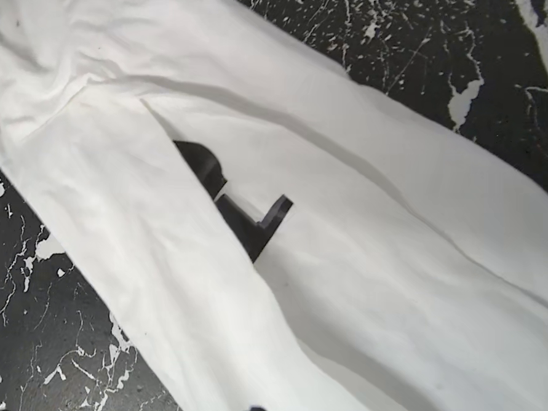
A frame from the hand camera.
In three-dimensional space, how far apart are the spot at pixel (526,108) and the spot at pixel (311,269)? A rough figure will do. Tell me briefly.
15 cm
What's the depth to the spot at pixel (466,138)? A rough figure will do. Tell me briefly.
The camera is 30 cm from the spot at pixel (466,138).
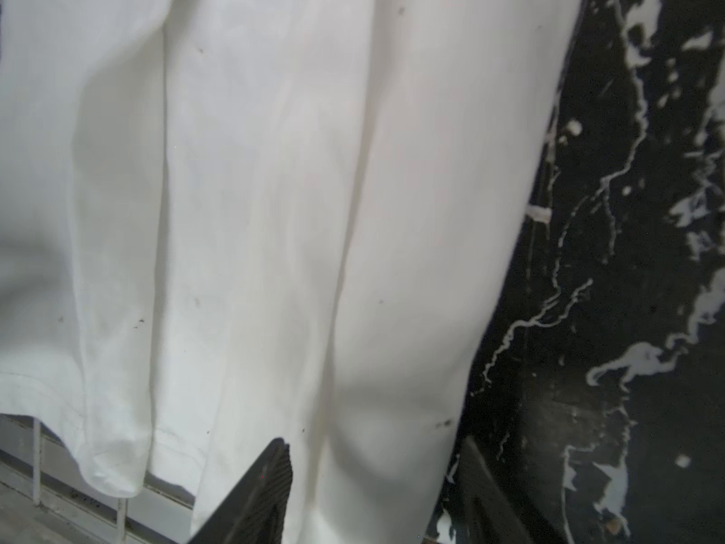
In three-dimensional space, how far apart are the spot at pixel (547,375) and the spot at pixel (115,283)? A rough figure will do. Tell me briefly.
17 cm
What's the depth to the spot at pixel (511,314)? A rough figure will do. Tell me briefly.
The camera is 10 cm from the spot at pixel (511,314).
